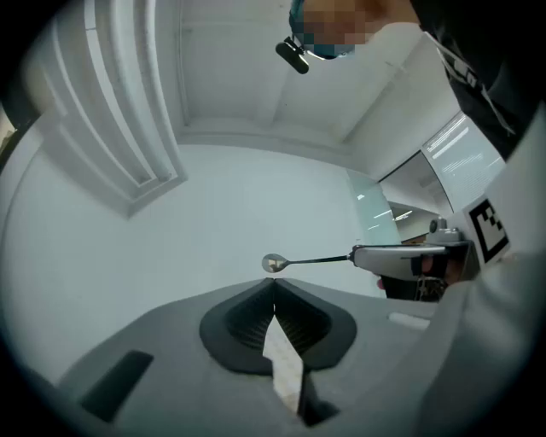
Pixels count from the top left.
- how much farther the point at (x=232, y=101) is than the point at (x=295, y=271): 0.4 metres
- camera depth of the point at (x=285, y=161): 1.4 metres
- measured depth of the point at (x=310, y=229): 1.2 metres
- camera-to-point at (x=332, y=175) distance: 1.6 metres
- depth of the point at (x=340, y=175): 1.7 metres
- camera depth of the point at (x=252, y=247): 1.0 metres
- 3D distance between the point at (x=252, y=247) and the point at (x=340, y=175): 1.5 metres
- est. distance the point at (x=232, y=101) to the point at (x=310, y=229): 2.1 metres
